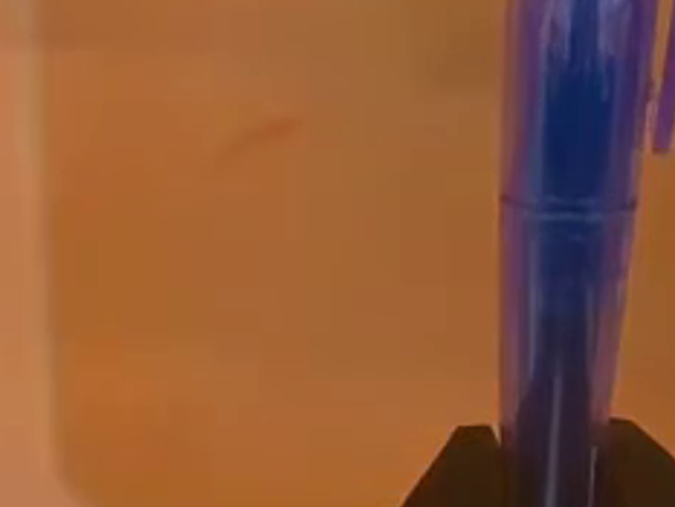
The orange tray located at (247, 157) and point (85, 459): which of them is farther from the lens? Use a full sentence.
Measured from the camera, the farther of the orange tray located at (247, 157) and point (85, 459) is point (85, 459).
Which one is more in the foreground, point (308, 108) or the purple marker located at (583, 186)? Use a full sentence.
Out of point (308, 108) and the purple marker located at (583, 186), closest to the camera is the purple marker located at (583, 186).
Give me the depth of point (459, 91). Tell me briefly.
The distance from the camera to point (459, 91) is 0.134m.
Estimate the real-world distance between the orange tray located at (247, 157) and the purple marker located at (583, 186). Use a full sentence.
Measured in 3D, the distance from the orange tray located at (247, 157) to the purple marker located at (583, 186) is 0.075m.
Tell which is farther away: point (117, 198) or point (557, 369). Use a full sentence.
Between point (117, 198) and point (557, 369), the greater distance from the camera belongs to point (117, 198).
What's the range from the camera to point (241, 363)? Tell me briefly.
From the viewpoint of this photo, point (241, 363) is 0.154m away.
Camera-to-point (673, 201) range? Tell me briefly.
Along the camera's viewing axis, point (673, 201) is 0.133m out.
